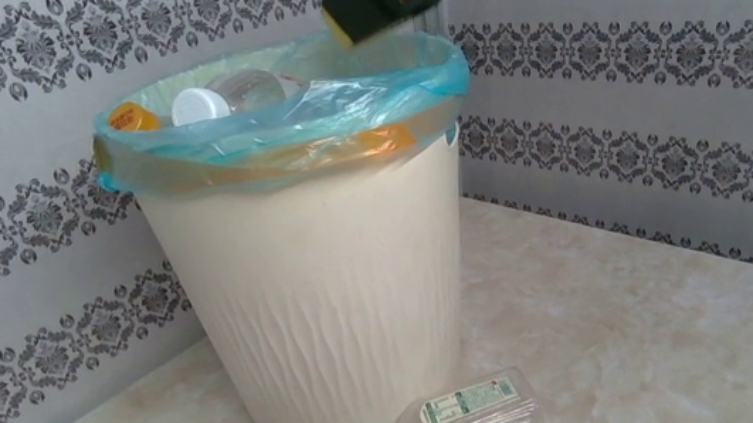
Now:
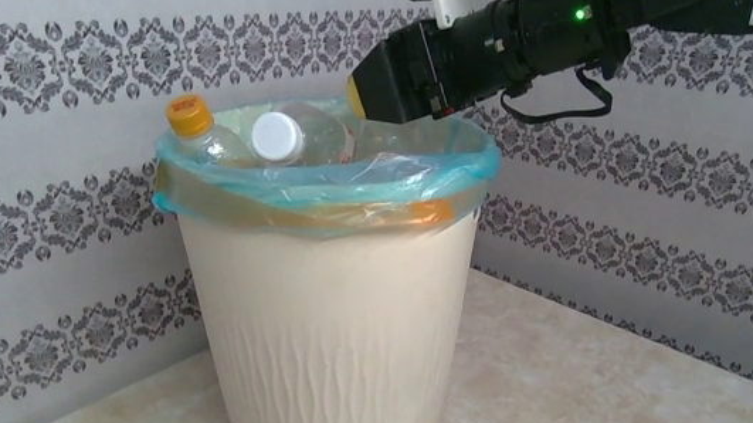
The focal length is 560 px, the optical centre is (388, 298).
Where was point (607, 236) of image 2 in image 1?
[627, 143]
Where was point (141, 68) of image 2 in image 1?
[87, 46]
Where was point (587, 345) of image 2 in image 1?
[617, 265]
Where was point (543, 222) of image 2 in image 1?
[556, 139]
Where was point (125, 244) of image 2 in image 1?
[112, 234]
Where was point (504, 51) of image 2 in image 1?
moved
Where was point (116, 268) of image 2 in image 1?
[109, 260]
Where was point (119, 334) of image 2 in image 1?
[127, 325]
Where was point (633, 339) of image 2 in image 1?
[669, 251]
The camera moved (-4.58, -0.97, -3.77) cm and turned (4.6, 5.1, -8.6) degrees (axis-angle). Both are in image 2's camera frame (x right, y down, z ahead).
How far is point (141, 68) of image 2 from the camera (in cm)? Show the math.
Same point in image 1: (87, 46)
Lens distortion: small
Without the rotation = (87, 46) rotated by (-4.6, -5.1, 8.6) degrees = (71, 41)
Parallax in x = 71 - 141 = -70 px
Pixels from centre = 71 - 388 = -317 px
Depth = (focal length * move right - pixels from centre * move ahead) / parallax = (560 * (-4.58) - (-317) * (-3.77)) / (-70) = (-2564.8 - 1195.09) / (-70) = -3759.89 / (-70) = 53.7 cm
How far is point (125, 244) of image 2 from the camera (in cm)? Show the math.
Same point in image 1: (112, 234)
Lens distortion: small
Without the rotation = (112, 234) rotated by (-4.6, -5.1, 8.6) degrees = (60, 231)
Parallax in x = 60 - 125 = -65 px
Pixels from centre = 60 - 388 = -328 px
Depth = (focal length * move right - pixels from centre * move ahead) / parallax = (560 * (-4.58) - (-328) * (-3.77)) / (-65) = (-2564.8 - 1236.56) / (-65) = -3801.36 / (-65) = 58.5 cm
